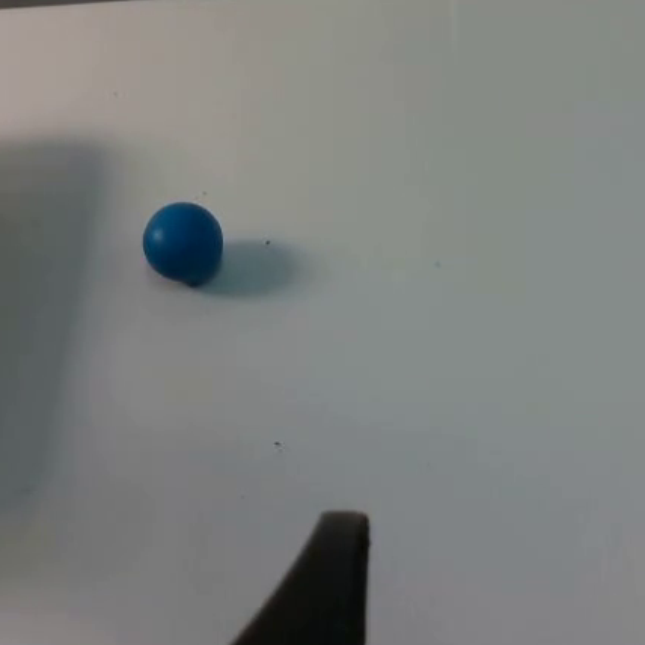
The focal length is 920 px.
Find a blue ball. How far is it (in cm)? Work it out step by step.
Position in the image: (183, 234)
Edge pixels: (145, 229), (221, 254)
Size in pixels = sqrt((221 - 145)**2 + (254 - 229)**2) = 80 px
Real size ~ 4.1 cm
Distance from the camera = focal length * real size / size in pixels = 920 * 4.1 / 80 = 47.1 cm
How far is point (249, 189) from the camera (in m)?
0.566
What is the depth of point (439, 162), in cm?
57.7
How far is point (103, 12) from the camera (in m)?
0.695
